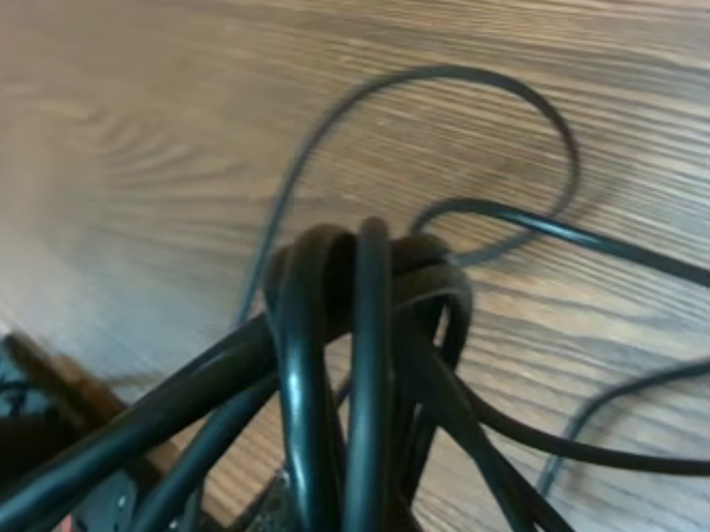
Query: I want to know how far the spot at 370,200 is from the camera.
Result: 34.9 centimeters
Query: I want to know how far the spot at 217,80 is from the camera.
Result: 43.1 centimeters
Query: I want to know how far the spot at 670,237 is from the camera.
Result: 25.7 centimeters
Query: I want to know how far the spot at 13,331 is from the camera.
Result: 59.6 centimeters
Query: I want to know how far the spot at 629,520 is from the camera.
Result: 26.2 centimeters
Query: I want to know how far the spot at 254,430 is from the camera.
Result: 39.6 centimeters
Query: What's the range from the camera to the spot at 575,457?
Result: 27.6 centimeters
Query: Report the point-to-point distance between the spot at 670,237 and the spot at 13,331.
Result: 53.5 centimeters
